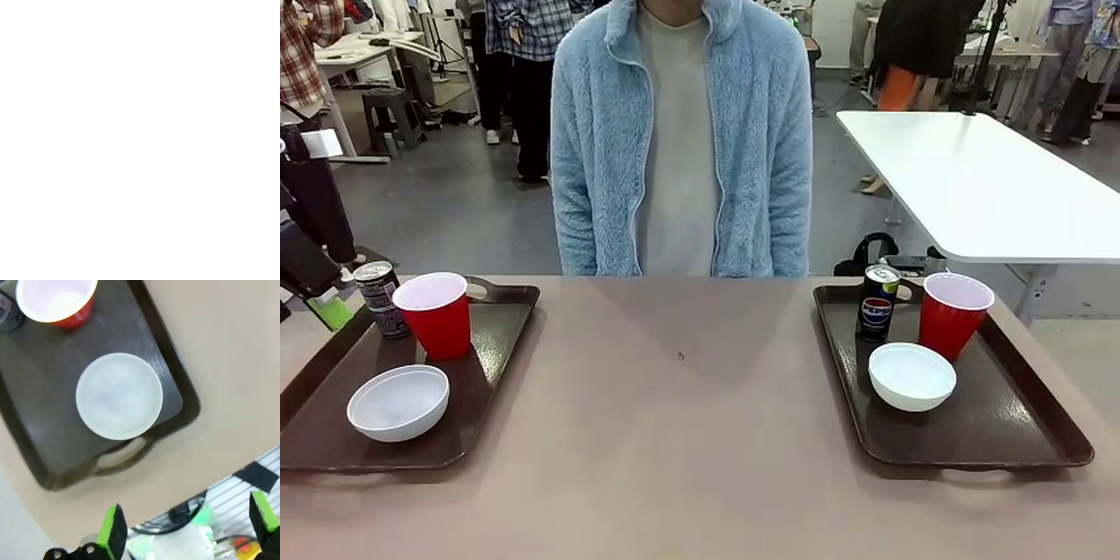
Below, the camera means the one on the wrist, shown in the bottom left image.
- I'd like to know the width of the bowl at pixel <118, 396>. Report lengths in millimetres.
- 115 mm
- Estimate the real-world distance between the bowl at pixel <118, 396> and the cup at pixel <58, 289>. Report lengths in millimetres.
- 165 mm
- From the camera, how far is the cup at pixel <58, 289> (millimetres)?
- 212 mm
